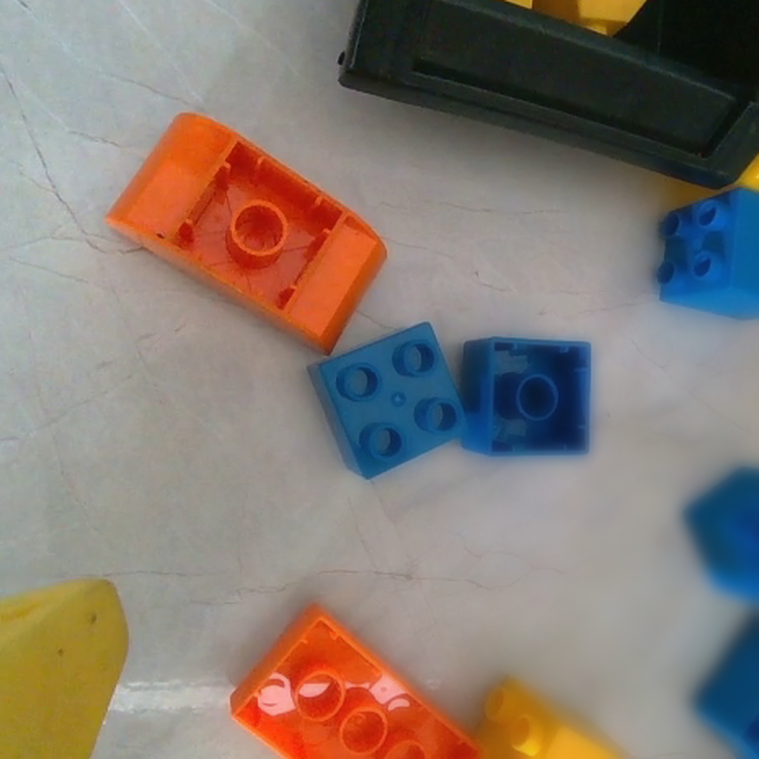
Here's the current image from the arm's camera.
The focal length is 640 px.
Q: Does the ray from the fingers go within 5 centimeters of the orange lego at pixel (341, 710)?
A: No
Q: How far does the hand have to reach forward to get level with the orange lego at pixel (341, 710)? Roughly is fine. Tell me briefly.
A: Something like 4 centimeters.
